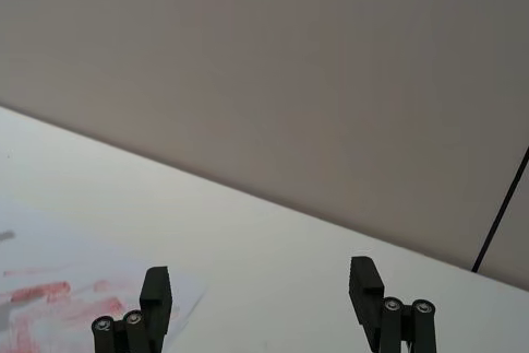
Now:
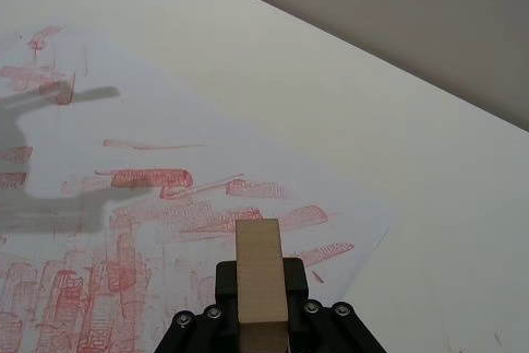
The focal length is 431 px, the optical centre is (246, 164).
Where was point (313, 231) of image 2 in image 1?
hidden
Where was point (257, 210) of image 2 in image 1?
[116, 298]
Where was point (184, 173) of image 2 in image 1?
[64, 283]
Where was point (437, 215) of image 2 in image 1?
[236, 279]
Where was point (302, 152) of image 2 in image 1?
[148, 255]
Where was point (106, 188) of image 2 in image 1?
[7, 303]
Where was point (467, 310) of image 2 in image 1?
[250, 333]
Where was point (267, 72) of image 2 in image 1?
[124, 203]
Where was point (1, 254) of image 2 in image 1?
out of view
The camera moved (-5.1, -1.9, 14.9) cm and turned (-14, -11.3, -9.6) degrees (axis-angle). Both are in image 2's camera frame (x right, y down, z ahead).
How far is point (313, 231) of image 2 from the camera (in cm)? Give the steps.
Match in image 1: hidden, so can't triangulate
Depth ≈ 23.0 cm
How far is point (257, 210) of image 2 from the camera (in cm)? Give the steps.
Match in image 1: (116, 298)
Lens distortion: small
With the camera's turn undone = (116, 298) rotated by (14, 11.3, 9.6) degrees = (197, 171)
Disparity in x = 197 - 257 = -60 px
Pixels from centre = 197 - 246 = -49 px
Depth = (focal length × move right - pixels from centre × move ahead) / disparity = (431 × (-5.1) - (-49) × 14.9) / (-60) = (-2198.1 - (-730.1)) / (-60) = -1468 / (-60) = 24.5 cm
